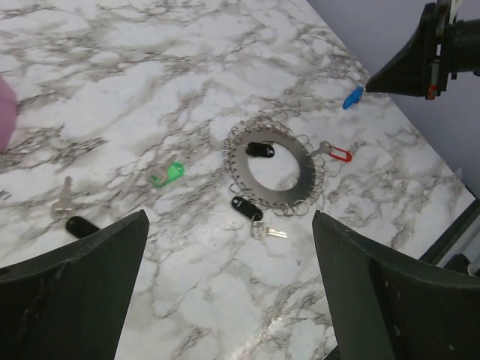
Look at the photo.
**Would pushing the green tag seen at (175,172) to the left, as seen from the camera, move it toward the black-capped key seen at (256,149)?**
no

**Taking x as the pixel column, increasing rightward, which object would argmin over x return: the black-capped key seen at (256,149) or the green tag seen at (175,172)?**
the green tag

